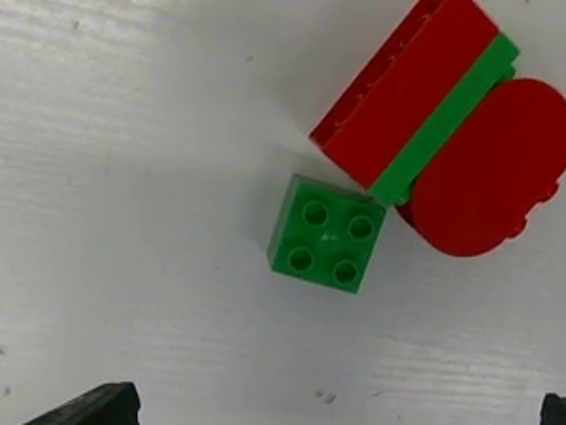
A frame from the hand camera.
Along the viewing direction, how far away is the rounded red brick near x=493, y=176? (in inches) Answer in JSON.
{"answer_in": 9.5}
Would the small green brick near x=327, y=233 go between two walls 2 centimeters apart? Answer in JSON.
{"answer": false}
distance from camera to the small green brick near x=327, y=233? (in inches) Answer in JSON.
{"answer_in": 9.8}
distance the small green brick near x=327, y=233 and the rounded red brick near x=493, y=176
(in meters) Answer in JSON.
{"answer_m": 0.057}
